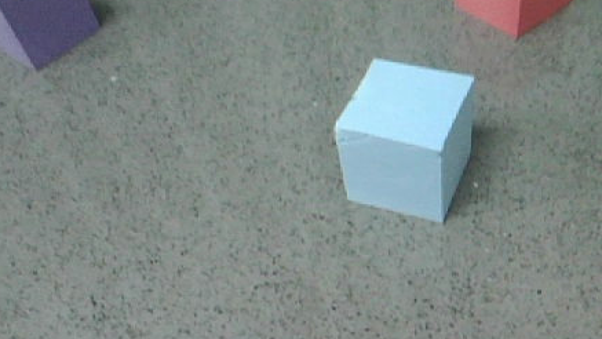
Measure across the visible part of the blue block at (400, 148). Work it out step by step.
Actual size ≈ 8.2 cm
Opposite edges: (386, 209), (420, 67)
Size in the image = √((420 − 386)² + (209 − 67)²) = 146 px
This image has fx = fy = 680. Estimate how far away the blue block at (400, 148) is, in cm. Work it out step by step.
Depth = focal length × actual size / size in the image = 680 × 8.2 / 146 = 38.2 cm
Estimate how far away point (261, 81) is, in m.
0.474
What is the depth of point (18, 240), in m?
0.397
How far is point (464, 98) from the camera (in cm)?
36.5
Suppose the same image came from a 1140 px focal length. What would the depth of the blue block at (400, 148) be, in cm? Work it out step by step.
Depth = focal length × actual size / size in the image = 1140 × 8.2 / 146 = 64.0 cm
